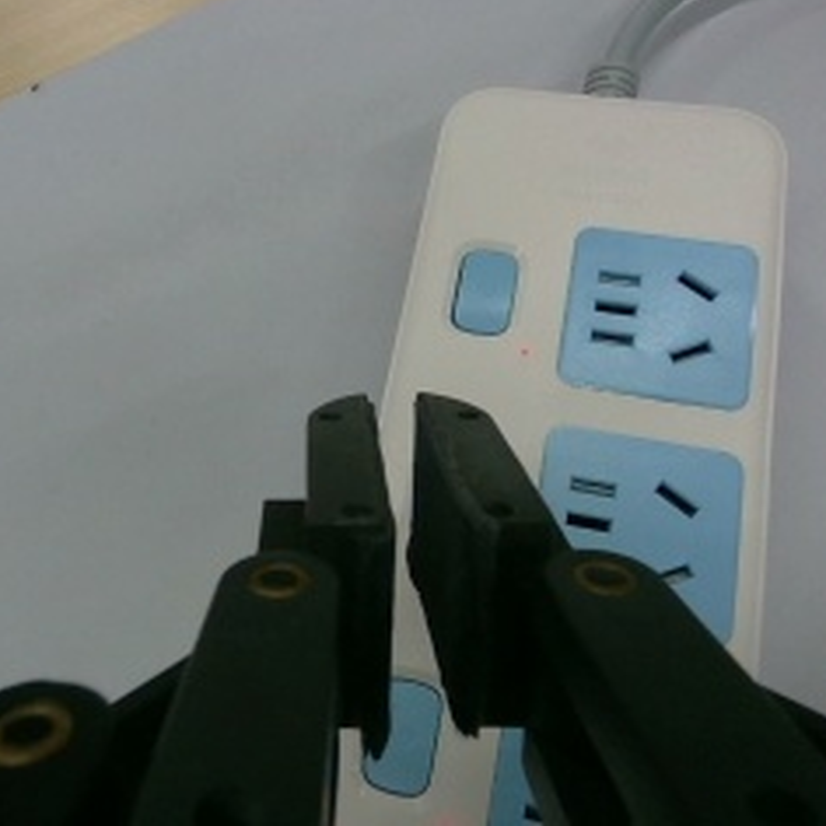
[request] hey, quick one: which side does the strip need to scoot toward to be centred horizontally in the picture?
[reply] left
[request] Robot gripper fingers open to 2.3 cm: is the blue switch narrow enough to fit between them? Write 1 for yes and 0 for no.
[reply] 1
[request] With respect to the blue switch located at 484,288, what is the relative position of the strip located at 596,180 along the camera's left/right, up/down and forward/back axes? Report lengths in cm.
[reply] right 2.4 cm / up 2.3 cm / forward 0.4 cm
